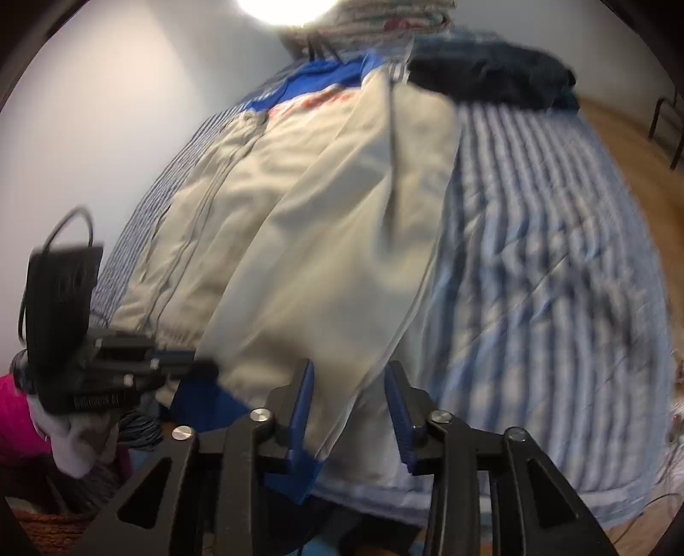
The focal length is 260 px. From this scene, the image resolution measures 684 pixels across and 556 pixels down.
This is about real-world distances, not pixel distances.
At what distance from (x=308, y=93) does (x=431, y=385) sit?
64.9 centimetres

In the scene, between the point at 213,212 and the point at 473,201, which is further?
the point at 213,212

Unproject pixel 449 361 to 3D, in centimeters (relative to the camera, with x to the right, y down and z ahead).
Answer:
(8.4, 4.9, 18.2)

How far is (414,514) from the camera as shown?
136mm

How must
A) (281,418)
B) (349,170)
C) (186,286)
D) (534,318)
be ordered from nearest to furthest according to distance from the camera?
1. (281,418)
2. (534,318)
3. (349,170)
4. (186,286)

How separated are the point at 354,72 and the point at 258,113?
25.4cm

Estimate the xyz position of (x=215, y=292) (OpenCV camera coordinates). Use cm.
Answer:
(-13.7, -0.4, 26.8)

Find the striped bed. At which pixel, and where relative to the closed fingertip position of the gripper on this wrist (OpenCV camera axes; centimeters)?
(534, 256), offset (17.8, -7.3, 6.1)

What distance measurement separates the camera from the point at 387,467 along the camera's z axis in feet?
0.513

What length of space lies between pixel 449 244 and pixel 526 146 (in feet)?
0.717

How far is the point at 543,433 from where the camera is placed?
121 mm

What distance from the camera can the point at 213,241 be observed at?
0.308 metres

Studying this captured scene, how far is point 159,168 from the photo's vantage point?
616 mm

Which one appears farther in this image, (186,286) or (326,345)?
(186,286)

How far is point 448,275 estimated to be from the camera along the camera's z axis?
209 mm

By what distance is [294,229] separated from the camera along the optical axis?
0.224 m

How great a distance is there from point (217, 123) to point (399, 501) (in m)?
0.971

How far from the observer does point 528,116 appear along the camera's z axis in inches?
10.32
